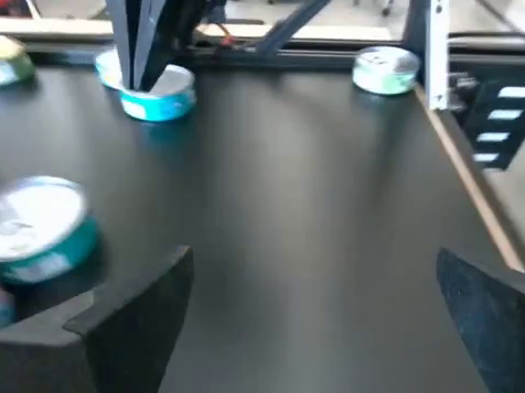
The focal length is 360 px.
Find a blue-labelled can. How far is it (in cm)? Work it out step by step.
Location: (162, 105)
Edges: (129, 114), (193, 81)
Span in pixels = sqrt((193 - 129)^2 + (114 - 81)^2) = 72 px
Physical span: about 8.4 cm
Depth = focal length * physical span / span in pixels = 360 * 8.4 / 72 = 42.0 cm
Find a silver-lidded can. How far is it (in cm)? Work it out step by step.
Location: (387, 64)
Edges: (353, 70), (418, 70)
Span in pixels = 418 - 353 = 65 px
Physical span: about 8.4 cm
Depth = focal length * physical span / span in pixels = 360 * 8.4 / 65 = 46.5 cm
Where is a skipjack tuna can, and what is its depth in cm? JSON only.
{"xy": [30, 231], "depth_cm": 25.2}
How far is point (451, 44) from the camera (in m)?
0.570
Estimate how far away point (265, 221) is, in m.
0.309
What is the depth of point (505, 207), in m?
0.331
